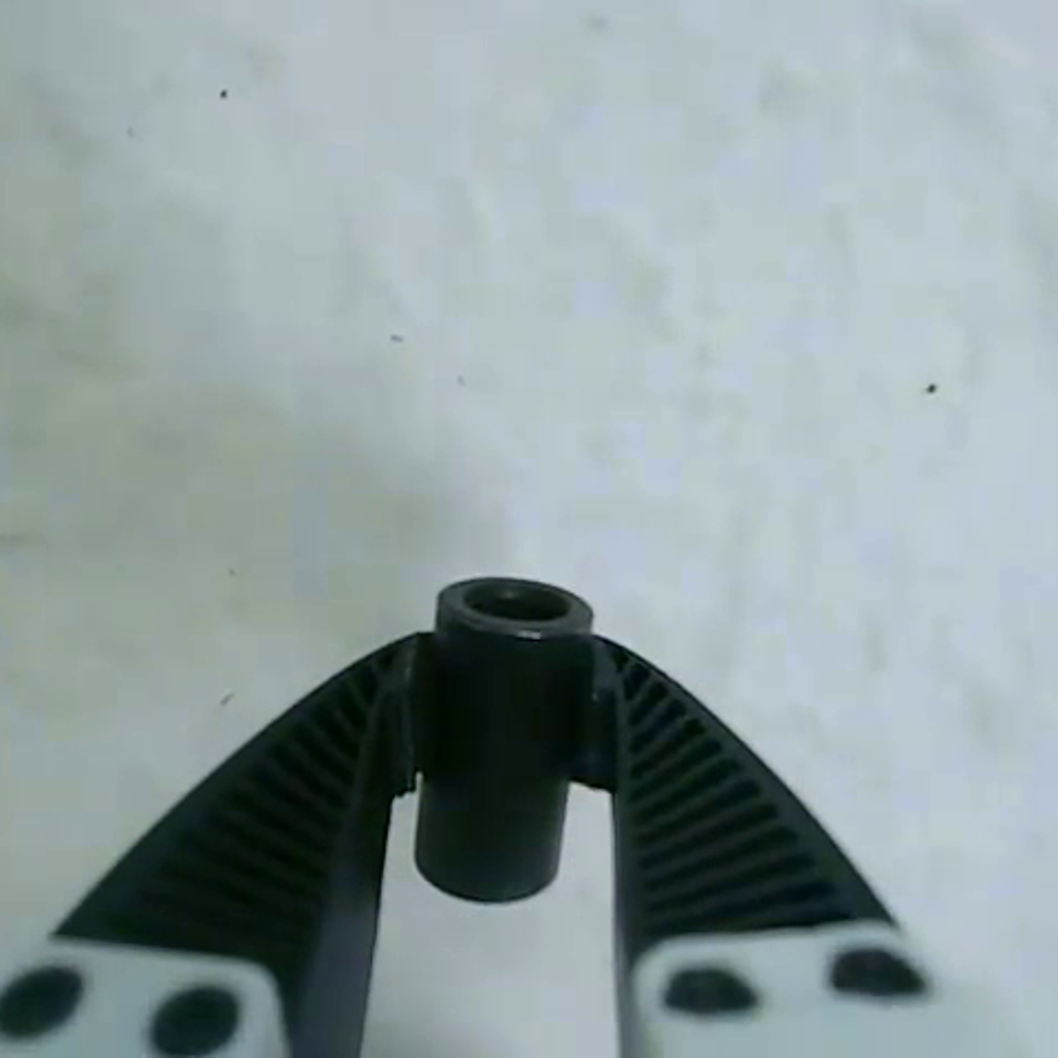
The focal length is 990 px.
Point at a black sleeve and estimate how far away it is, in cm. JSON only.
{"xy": [501, 739], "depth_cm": 11.7}
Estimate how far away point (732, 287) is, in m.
0.138
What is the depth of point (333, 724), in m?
0.110
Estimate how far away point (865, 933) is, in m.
0.080
